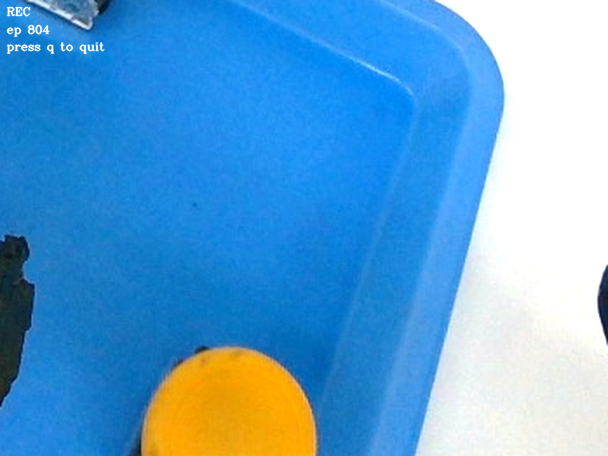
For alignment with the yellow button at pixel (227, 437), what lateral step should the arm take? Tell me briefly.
About 1.5 centimetres to the left, I think.
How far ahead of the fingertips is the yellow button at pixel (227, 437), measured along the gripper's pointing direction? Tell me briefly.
1.9 centimetres more.
